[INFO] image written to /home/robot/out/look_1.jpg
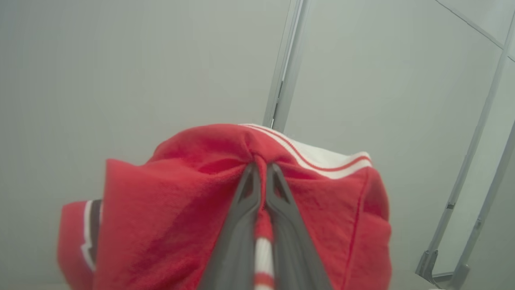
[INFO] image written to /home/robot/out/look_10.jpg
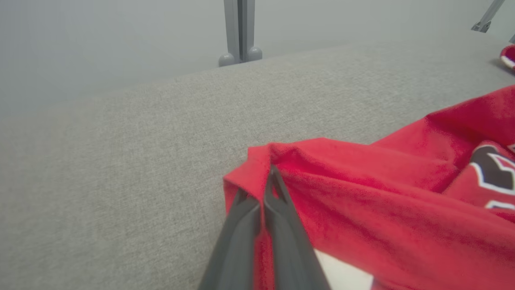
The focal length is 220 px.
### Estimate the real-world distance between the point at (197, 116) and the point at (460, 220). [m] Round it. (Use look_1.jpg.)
1.23 m

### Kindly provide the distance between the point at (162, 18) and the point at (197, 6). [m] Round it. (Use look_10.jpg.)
0.07 m

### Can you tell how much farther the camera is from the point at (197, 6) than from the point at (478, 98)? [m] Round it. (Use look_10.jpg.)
0.29 m

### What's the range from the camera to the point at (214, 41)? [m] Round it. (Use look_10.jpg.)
0.50 m

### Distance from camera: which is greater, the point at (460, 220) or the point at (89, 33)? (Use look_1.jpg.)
the point at (460, 220)

